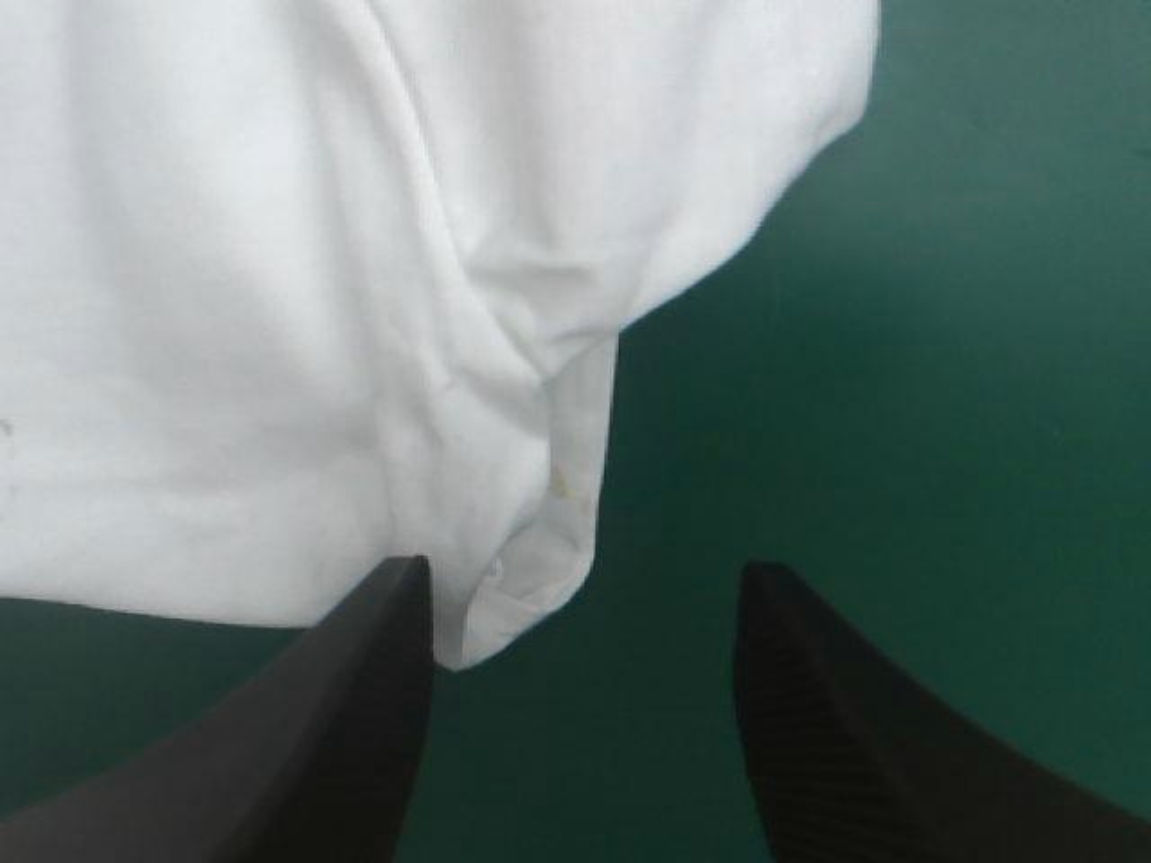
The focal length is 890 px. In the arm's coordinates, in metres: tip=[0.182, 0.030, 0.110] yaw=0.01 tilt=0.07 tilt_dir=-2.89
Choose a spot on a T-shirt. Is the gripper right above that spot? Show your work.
T-shirt: pixel (524, 583)
Where the gripper would land: (594, 506)
Error right in the picture ≈ -0.011 m
Error up in the picture ≈ -0.013 m
Picture right, in the arm's axes = (cos(yaw), sin(yaw)) = (cos(0.01), sin(0.01)) = (1.000, 0.010)
Picture up, in the arm's axes = (-sin(yaw), cos(yaw)) = (-0.010, 1.000)
Move = error right × picture right + error up × picture up = -0.011 × (1.000, 0.010) + (-0.013) × (-0.010, 1.000) = (-0.011, -0.013) m
New position = tip + move = (0.182, 0.030) + (-0.011, -0.013) = (0.171, 0.017) m
Distance to move = √((-0.011)² + (-0.013)²) = 0.017 m
Lined up (within 0.02 m)? 0.017 < 0.02, so yes
